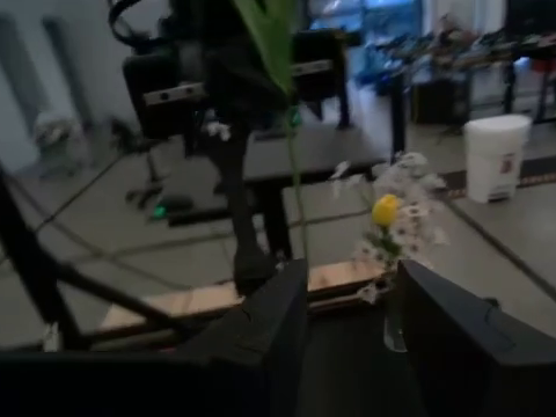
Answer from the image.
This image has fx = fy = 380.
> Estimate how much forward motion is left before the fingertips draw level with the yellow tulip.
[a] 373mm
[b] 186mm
[a]
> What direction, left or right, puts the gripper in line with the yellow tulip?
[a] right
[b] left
[a]
